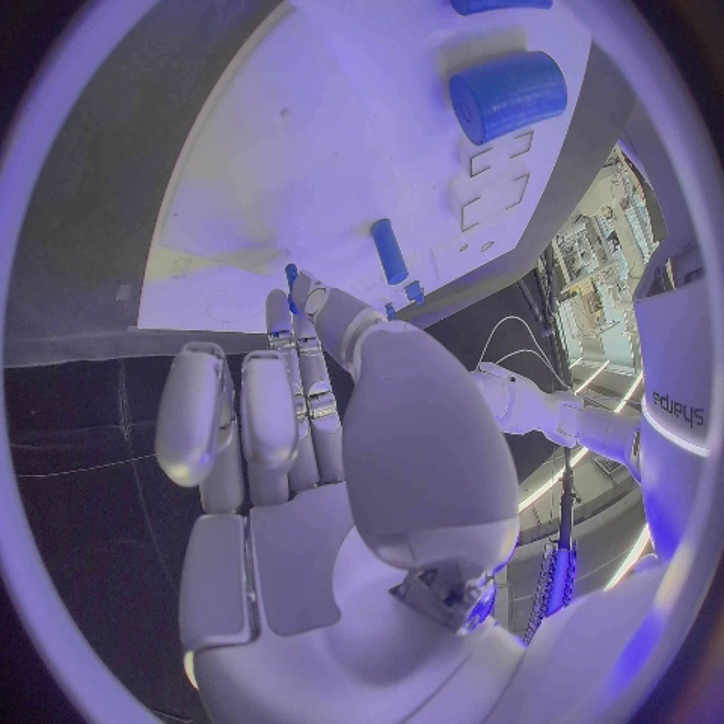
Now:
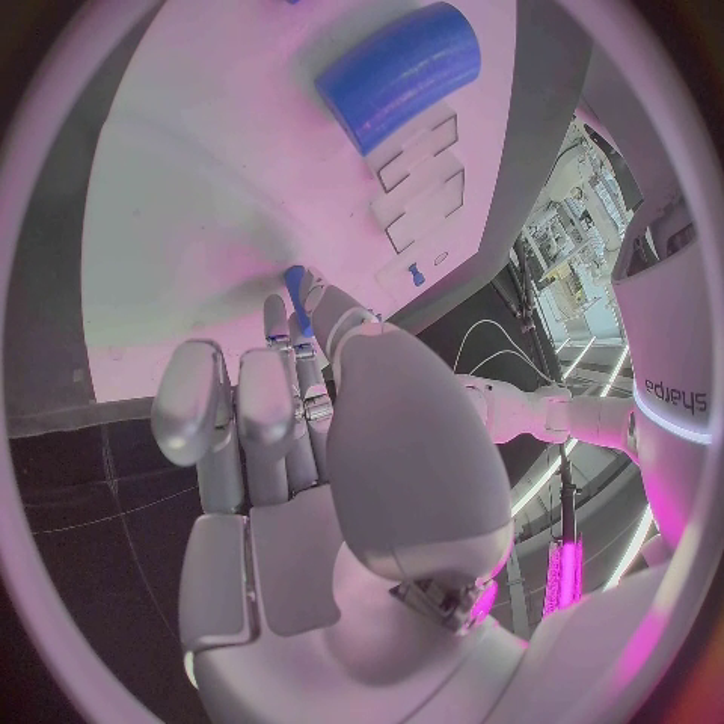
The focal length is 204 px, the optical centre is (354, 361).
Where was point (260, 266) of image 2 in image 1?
[350, 210]
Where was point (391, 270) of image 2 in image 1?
[446, 246]
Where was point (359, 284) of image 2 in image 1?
[418, 253]
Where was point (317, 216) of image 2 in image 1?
[410, 180]
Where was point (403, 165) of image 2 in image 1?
[488, 158]
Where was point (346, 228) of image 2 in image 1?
[427, 198]
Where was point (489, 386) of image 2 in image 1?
[512, 378]
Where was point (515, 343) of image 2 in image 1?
[538, 344]
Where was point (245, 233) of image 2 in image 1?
[351, 174]
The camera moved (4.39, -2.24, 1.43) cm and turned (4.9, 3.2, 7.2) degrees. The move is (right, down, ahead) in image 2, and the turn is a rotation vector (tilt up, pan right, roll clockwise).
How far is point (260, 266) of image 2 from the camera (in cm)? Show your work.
Match in image 1: (350, 210)
Lens distortion: too large to triangulate
Depth by eye ≈ 12.5 cm
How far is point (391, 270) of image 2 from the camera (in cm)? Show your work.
Match in image 1: (446, 246)
Lens distortion: too large to triangulate
Depth by eye ≈ 21.8 cm
